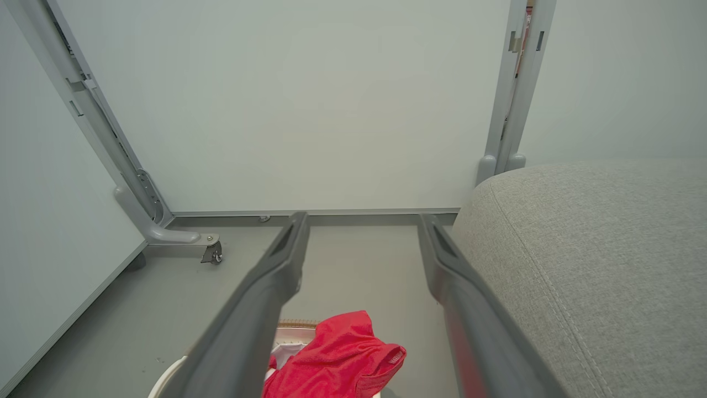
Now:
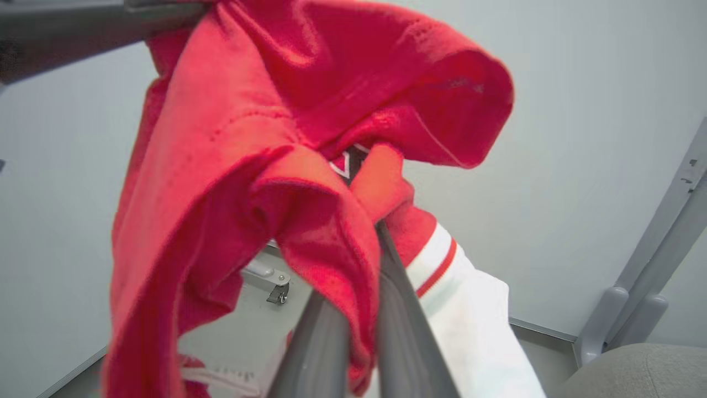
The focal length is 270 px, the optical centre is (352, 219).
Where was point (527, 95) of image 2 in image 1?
out of view
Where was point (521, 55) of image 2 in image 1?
out of view
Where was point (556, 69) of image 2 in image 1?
out of view
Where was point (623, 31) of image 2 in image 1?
out of view
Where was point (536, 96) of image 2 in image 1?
out of view
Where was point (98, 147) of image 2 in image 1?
out of view
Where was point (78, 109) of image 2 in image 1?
out of view
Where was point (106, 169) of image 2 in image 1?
out of view
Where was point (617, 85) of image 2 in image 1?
out of view
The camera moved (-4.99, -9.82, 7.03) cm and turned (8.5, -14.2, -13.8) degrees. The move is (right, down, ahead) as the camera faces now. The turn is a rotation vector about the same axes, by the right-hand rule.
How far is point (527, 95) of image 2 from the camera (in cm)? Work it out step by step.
Match in image 1: out of view, so can't triangulate
Depth by eye ≈ 46.4 cm
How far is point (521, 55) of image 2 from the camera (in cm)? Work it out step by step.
Match in image 1: out of view, so can't triangulate
Depth by eye ≈ 44.4 cm
